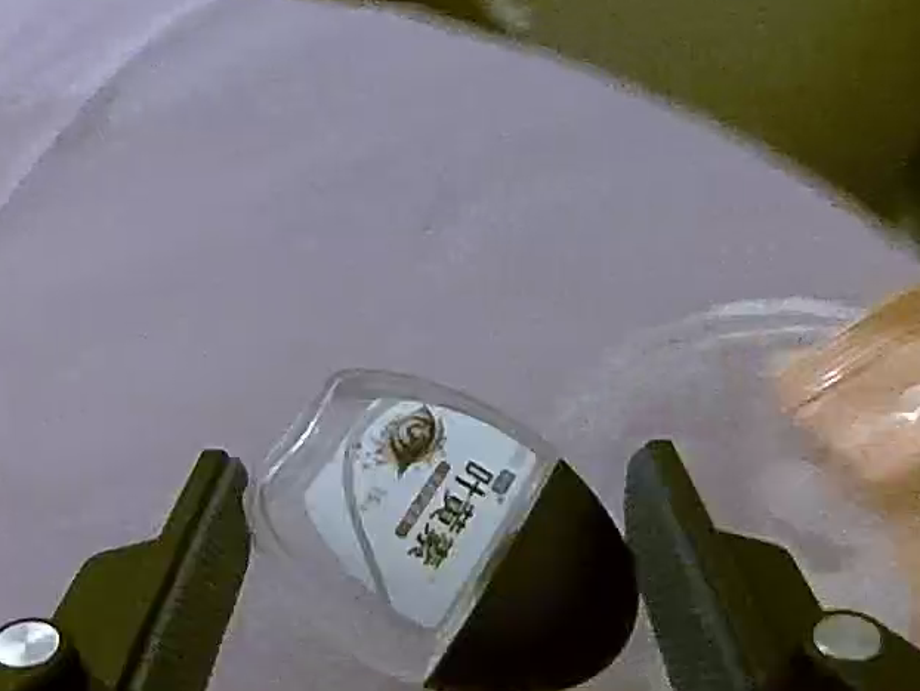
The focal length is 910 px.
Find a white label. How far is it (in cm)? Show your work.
Position in the image: (422, 494)
Edges: (358, 577), (474, 418)
Span in the image = sqrt((474 - 358)^2 + (577 - 418)^2) = 197 px
True span ≈ 2.6 cm
Distance = focal length * true span / span in the image = 910 * 2.6 / 197 = 12.0 cm
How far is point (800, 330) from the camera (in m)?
0.200
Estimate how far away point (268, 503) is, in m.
0.119
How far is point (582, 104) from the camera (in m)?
0.243
